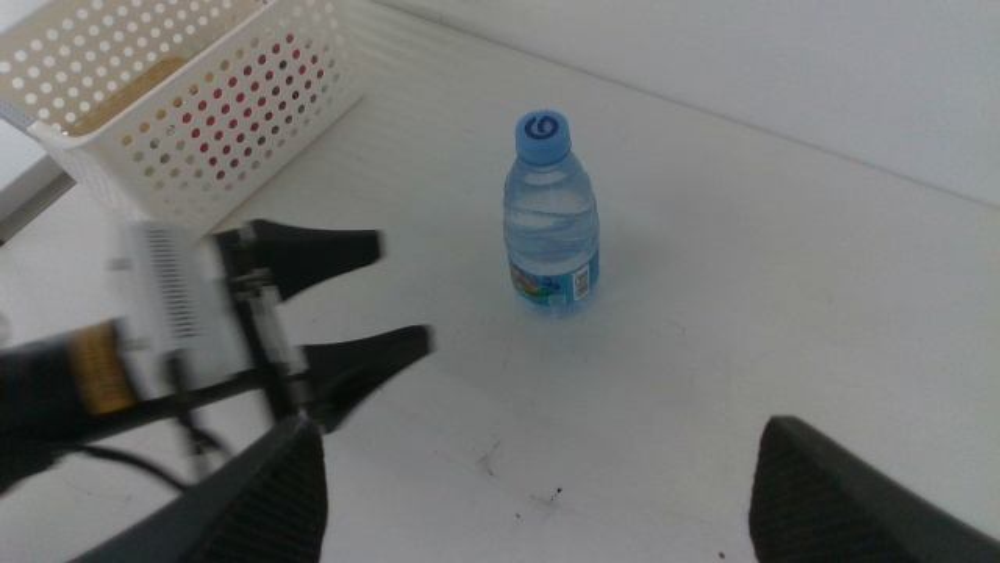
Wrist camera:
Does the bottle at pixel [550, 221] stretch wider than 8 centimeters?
no
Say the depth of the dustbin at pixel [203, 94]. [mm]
531 millimeters
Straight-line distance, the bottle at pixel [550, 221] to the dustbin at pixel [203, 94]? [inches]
11.2 inches
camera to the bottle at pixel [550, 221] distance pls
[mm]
445 millimeters
